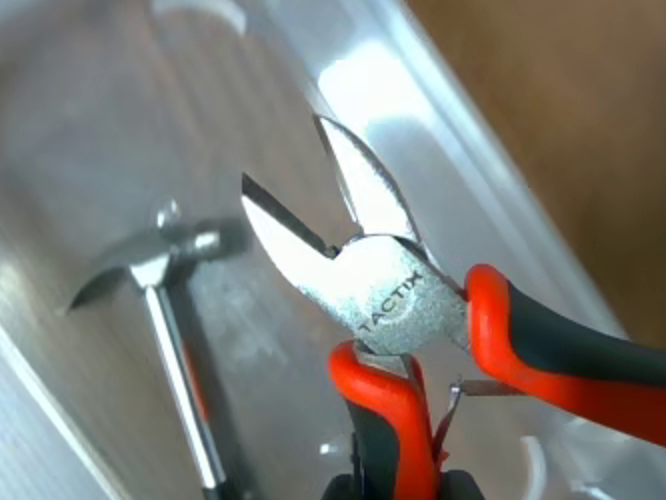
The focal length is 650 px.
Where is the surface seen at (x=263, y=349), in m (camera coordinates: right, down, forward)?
(-0.029, 0.042, 0.275)

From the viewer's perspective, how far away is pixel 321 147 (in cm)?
28.5

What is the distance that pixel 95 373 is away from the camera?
0.270m

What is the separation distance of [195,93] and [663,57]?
0.716 ft

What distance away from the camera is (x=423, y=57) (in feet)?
0.961

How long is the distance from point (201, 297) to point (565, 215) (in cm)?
16.6

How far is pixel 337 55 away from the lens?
11.42 inches

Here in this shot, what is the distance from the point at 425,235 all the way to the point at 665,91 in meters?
0.138

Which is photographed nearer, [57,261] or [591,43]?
[57,261]

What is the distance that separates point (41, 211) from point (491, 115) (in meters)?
0.195

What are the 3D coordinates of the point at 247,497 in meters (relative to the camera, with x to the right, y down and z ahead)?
(-0.035, 0.103, 0.269)

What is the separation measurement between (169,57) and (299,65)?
0.054 m

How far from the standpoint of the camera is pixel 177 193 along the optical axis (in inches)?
10.99

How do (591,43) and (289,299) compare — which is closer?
(289,299)

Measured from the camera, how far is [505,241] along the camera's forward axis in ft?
0.945

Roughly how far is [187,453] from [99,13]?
18.6cm

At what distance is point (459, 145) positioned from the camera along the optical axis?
291mm

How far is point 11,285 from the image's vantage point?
0.271 meters

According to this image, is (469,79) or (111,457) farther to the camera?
(469,79)

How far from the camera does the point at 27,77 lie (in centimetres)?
27.9

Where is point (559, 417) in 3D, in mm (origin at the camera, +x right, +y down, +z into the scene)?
(103, 76, 282)
